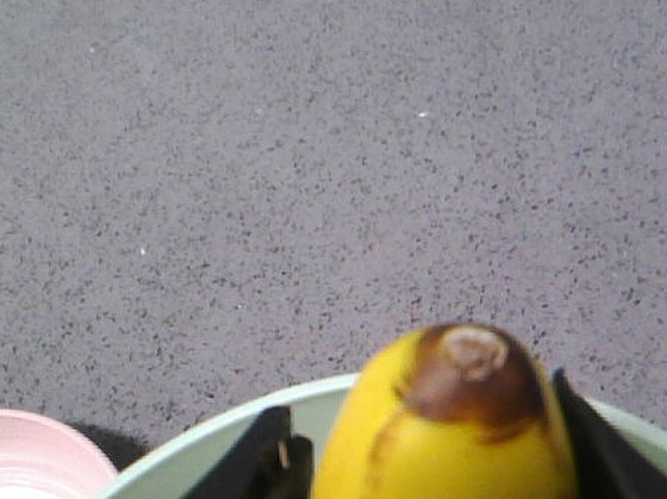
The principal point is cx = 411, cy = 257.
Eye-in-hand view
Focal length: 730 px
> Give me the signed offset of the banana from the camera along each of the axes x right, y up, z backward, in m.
0.003, -0.026, -0.080
